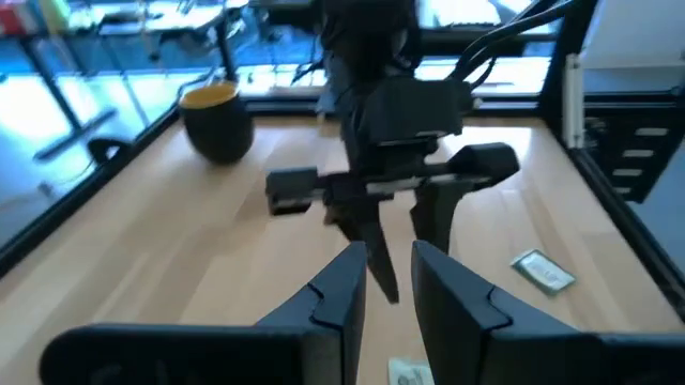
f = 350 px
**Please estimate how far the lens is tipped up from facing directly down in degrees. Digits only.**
52

